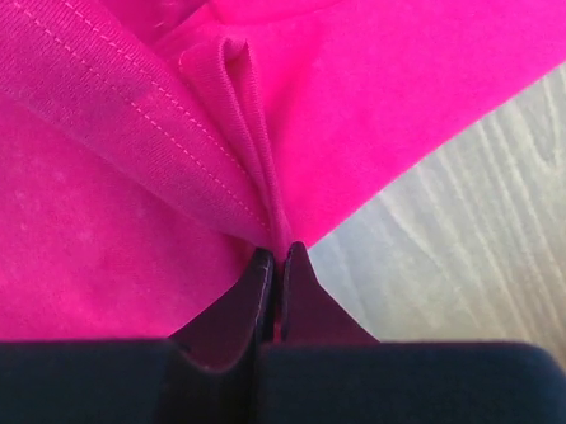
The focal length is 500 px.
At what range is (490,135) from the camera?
0.704 feet

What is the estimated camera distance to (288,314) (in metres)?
0.09

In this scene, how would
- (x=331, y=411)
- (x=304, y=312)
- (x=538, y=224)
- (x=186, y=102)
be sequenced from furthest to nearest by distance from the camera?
(x=538, y=224), (x=186, y=102), (x=304, y=312), (x=331, y=411)

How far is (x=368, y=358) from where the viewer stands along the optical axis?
0.03 meters

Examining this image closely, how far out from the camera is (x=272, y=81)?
0.569ft

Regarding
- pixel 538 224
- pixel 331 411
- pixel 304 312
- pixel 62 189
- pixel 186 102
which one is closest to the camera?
pixel 331 411

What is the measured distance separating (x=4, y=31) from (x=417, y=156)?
14.4 centimetres

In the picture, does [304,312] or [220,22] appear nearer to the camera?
[304,312]

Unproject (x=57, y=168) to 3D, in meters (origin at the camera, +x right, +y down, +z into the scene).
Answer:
(-0.071, -0.014, 0.158)

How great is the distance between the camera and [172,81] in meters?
0.13

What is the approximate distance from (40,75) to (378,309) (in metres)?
0.17

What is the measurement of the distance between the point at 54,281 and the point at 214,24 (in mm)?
101

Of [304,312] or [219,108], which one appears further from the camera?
[219,108]

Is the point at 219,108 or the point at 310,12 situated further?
the point at 310,12

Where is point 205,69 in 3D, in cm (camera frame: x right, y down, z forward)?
(-2.2, -4.1, 14.3)

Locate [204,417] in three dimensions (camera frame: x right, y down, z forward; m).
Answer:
(-0.008, 0.020, 0.051)

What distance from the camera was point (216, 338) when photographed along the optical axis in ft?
0.27

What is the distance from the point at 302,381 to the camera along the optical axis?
0.03 meters

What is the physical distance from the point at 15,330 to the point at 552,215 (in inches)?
9.20

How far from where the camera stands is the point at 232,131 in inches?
5.72

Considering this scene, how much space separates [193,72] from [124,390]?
125 mm

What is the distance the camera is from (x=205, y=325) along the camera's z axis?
0.286 ft

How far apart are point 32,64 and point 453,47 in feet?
0.47
